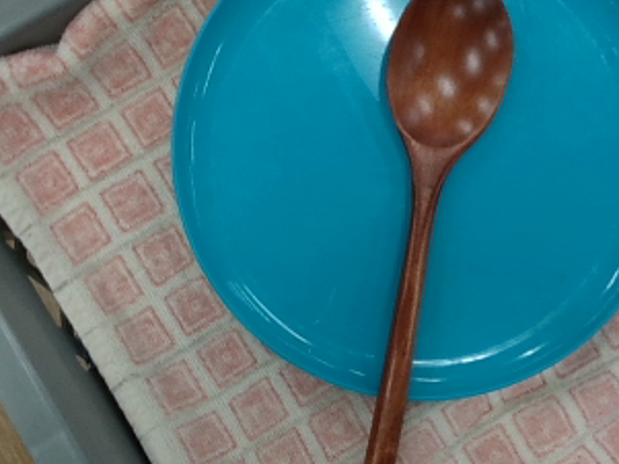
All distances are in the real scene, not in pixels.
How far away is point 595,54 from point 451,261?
0.297 ft

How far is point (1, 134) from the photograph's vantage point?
0.222 metres

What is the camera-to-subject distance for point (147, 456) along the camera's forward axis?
23.7cm

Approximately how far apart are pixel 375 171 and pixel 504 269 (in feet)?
0.194

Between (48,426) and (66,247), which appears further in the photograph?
(66,247)

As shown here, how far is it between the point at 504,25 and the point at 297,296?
11.6 centimetres

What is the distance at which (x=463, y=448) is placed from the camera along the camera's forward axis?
0.769ft

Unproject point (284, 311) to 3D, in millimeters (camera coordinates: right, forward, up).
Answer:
(-9, 227, -29)

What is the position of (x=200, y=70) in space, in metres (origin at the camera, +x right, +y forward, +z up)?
(-0.038, 0.221, 0.057)

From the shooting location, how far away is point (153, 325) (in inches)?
9.15

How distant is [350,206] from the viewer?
227 mm

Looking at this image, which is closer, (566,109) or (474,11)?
(474,11)

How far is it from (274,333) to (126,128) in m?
0.093

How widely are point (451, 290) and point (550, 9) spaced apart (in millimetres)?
107

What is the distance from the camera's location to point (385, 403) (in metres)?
0.216

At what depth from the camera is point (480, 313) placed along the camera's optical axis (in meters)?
0.228

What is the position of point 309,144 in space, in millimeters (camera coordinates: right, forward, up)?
(0, 226, 32)

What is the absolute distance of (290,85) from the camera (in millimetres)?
226

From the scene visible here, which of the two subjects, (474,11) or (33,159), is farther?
(33,159)

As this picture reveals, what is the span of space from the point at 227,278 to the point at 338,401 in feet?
0.204

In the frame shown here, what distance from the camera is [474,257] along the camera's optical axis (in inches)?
8.97
